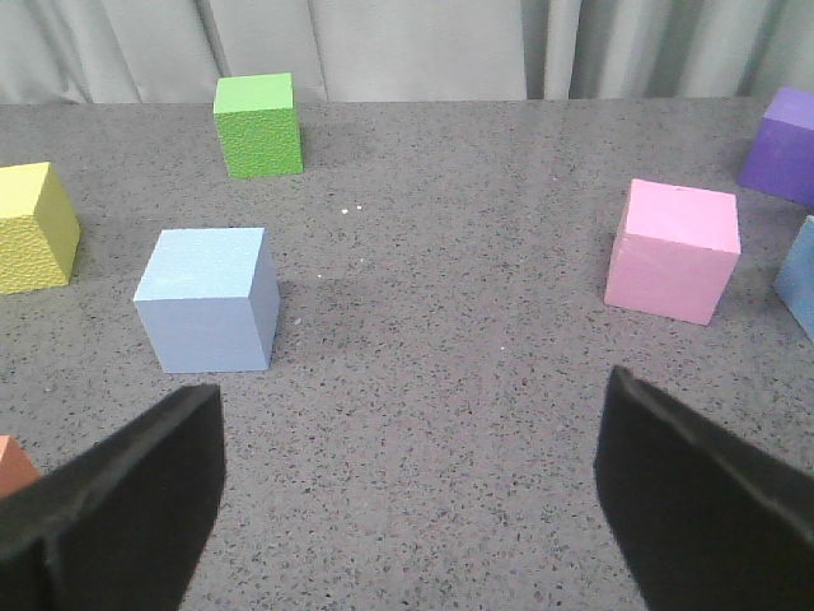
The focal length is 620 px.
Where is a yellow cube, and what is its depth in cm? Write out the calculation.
Pixel: (38, 219)
Endpoints: (40, 163), (40, 288)
Span in pixels = 288 - 163 = 125 px
True span ≈ 8.4 cm
Depth = focal length * true span / span in pixels = 620 * 8.4 / 125 = 41.7 cm
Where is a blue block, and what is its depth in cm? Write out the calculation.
Pixel: (207, 295)
Endpoints: (205, 230), (208, 371)
Span in pixels = sqrt((208 - 205)^2 + (371 - 230)^2) = 141 px
True span ≈ 8.2 cm
Depth = focal length * true span / span in pixels = 620 * 8.2 / 141 = 36.1 cm
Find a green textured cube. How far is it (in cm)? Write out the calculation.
Pixel: (256, 113)
Endpoints: (252, 76), (261, 175)
Span in pixels = sqrt((261 - 252)^2 + (175 - 76)^2) = 99 px
True span ≈ 8.2 cm
Depth = focal length * true span / span in pixels = 620 * 8.2 / 99 = 51.4 cm
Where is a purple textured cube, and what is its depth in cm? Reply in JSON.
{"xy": [779, 168], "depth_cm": 48.0}
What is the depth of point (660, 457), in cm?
8.8
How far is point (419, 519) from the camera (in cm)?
30.0
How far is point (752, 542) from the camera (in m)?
0.071
